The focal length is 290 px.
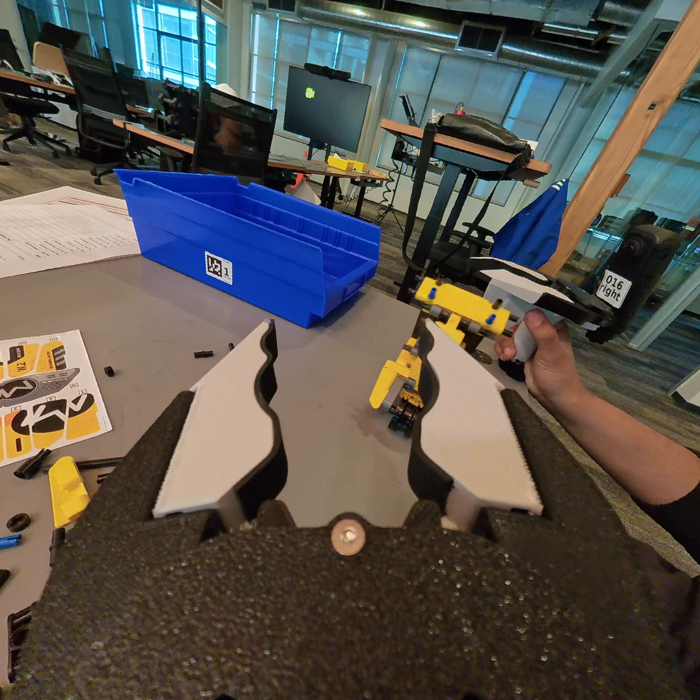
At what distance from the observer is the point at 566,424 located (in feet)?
1.179

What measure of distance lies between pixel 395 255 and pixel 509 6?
3257mm

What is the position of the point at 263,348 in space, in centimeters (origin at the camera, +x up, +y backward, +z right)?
(0.0, -11.0, -3.3)

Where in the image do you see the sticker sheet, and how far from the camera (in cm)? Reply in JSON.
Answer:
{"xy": [41, 394], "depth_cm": 20.4}

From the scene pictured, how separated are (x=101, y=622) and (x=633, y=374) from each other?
3425 millimetres

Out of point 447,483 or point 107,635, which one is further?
point 447,483

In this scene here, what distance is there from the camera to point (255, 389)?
9.0cm

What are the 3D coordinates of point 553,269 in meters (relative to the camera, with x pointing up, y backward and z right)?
(0.617, -2.265, 1.570)

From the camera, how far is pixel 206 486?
2.51 inches

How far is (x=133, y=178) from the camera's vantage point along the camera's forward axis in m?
0.361

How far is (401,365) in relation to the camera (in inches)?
9.74

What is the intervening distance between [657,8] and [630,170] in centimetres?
326.8

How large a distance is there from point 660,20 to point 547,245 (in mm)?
2863

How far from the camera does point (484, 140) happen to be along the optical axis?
3.975 ft

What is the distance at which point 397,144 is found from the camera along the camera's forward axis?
154.2 centimetres

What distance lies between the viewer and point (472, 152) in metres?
1.245

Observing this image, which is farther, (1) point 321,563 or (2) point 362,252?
(2) point 362,252

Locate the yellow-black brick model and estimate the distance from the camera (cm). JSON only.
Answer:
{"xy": [409, 375], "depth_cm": 24.4}

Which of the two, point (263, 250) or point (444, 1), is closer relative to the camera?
point (263, 250)
